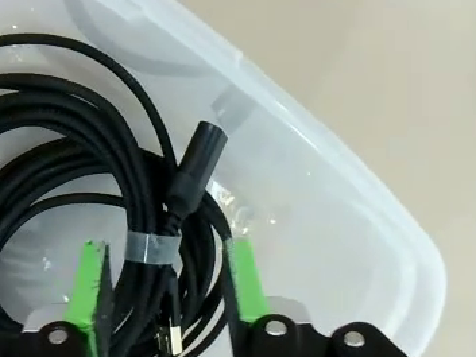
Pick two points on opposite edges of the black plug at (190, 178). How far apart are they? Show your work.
Physical size ~ 4.1 cm
Opposite edges: (170, 223), (215, 126)
Size in pixels = sqrt((215 - 170)**2 + (223 - 126)**2) = 107 px
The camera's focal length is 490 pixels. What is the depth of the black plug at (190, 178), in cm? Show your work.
Depth = focal length * physical size / size in pixels = 490 * 4.1 / 107 = 18.8 cm
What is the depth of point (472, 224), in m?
0.291
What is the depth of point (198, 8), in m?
0.222
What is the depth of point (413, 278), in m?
0.147
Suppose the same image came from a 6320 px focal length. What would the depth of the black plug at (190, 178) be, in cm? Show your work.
Depth = focal length * physical size / size in pixels = 6320 * 4.1 / 107 = 242.2 cm
